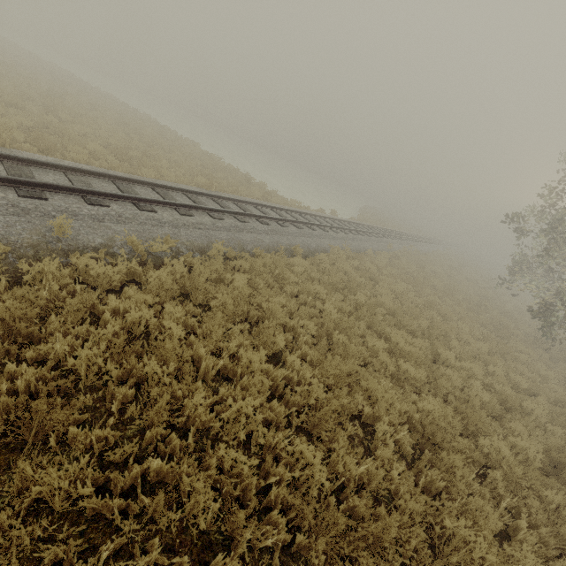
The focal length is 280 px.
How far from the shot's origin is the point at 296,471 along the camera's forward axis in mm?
3717

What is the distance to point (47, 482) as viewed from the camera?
2475 mm

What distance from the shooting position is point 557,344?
16.5m

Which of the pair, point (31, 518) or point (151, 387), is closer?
point (31, 518)

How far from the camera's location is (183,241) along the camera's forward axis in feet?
25.1

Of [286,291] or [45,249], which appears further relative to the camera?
[286,291]

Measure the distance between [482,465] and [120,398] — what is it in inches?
266

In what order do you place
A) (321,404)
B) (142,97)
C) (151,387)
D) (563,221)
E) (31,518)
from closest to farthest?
1. (31,518)
2. (151,387)
3. (321,404)
4. (563,221)
5. (142,97)

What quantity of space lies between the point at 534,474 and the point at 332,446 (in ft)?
13.8

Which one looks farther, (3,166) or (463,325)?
(463,325)

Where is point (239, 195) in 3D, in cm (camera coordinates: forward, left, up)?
(1497, 232, 461)

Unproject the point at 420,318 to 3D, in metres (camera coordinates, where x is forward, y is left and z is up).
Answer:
(10.36, -5.03, -1.31)

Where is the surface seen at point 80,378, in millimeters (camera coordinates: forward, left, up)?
(3758, 2683, -1262)

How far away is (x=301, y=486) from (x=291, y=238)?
952 cm

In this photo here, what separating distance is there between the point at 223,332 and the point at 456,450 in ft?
16.2

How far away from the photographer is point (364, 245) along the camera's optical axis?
17.5 meters

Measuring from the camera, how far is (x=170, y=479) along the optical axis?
10.8ft

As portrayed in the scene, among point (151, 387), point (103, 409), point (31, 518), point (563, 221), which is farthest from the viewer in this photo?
point (563, 221)

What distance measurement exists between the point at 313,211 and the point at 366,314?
13.2m
